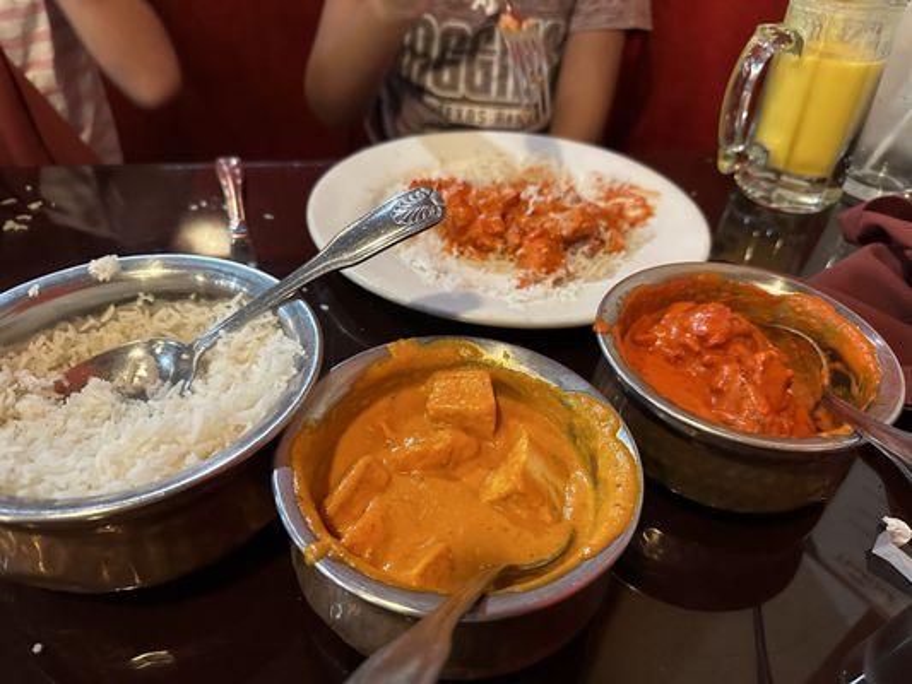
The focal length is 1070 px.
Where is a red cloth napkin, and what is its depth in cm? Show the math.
Location: (878, 274)
Edge pixels: (868, 202), (907, 406)
Size in pixels = √((907 - 868)² + (406 - 202)²) = 208 px
Real size ≈ 11.2 cm
Distance from the camera = focal length × real size / size in pixels = 1070 × 11.2 / 208 = 57.6 cm
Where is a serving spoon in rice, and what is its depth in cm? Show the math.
Location: (185, 358)
Edge pixels: (59, 392), (442, 200)
Size in pixels = √((442 - 59)² + (392 - 200)²) = 428 px
Real size ≈ 19.5 cm
Distance from the camera = focal length × real size / size in pixels = 1070 × 19.5 / 428 = 48.8 cm
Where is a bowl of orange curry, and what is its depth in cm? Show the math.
Location: (456, 495)
Edge pixels: (274, 477), (637, 512)
Size in pixels = √((637 - 274)² + (512 - 477)²) = 365 px
Real size ≈ 14.7 cm
Distance from the camera = focal length × real size / size in pixels = 1070 × 14.7 / 365 = 43.1 cm
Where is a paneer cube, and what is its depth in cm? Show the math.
Location: (527, 483)
Edge pixels: (498, 467), (563, 501)
Size in pixels = √((563 - 498)² + (501 - 467)²) = 73 px
Real size ≈ 3.0 cm
Distance from the camera = focal length × real size / size in pixels = 1070 × 3.0 / 73 = 44.0 cm
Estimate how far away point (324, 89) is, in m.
0.827
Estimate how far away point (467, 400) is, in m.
0.461
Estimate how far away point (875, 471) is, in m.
0.508
